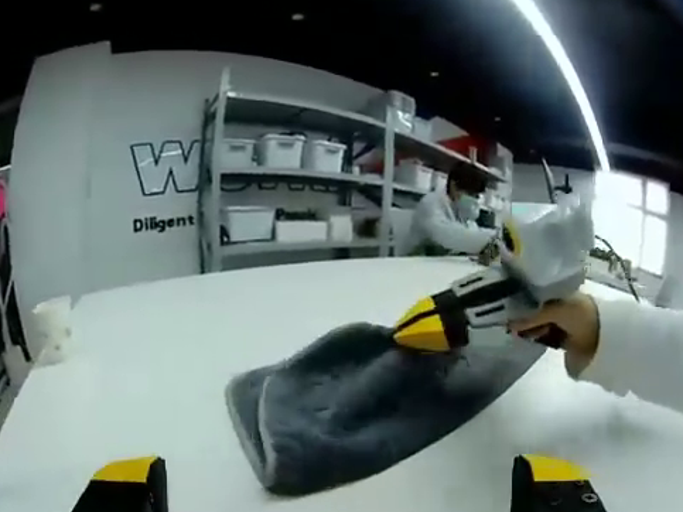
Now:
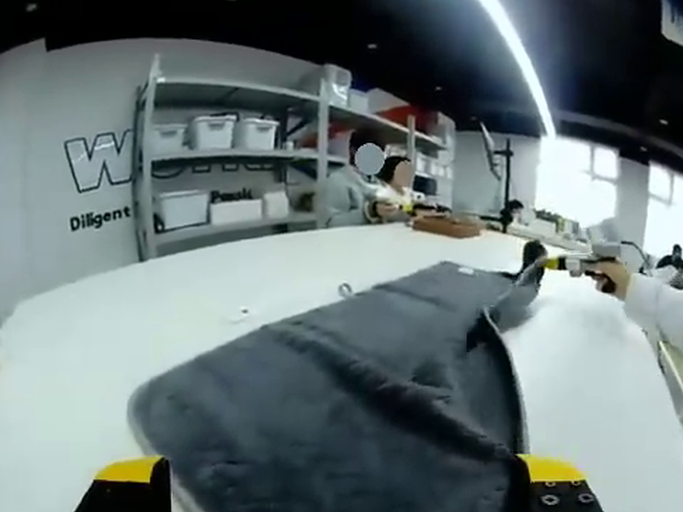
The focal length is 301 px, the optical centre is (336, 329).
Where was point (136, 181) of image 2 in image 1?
[203, 192]
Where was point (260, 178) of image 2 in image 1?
[325, 200]
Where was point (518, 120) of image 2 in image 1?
[574, 153]
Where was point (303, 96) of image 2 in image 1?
[369, 122]
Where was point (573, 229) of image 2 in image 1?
[624, 268]
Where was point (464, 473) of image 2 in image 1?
hidden
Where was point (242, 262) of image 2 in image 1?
[322, 284]
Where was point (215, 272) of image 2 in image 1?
[297, 291]
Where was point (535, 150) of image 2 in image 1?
[590, 185]
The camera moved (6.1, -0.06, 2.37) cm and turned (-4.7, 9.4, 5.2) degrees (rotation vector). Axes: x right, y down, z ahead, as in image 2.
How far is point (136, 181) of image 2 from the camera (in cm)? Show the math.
Match in image 1: (203, 192)
Lens distortion: too large to triangulate
Depth by eye ≈ 178.4 cm
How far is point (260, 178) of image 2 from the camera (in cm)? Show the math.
Match in image 1: (325, 200)
Lens distortion: too large to triangulate
Depth by eye ≈ 264.1 cm
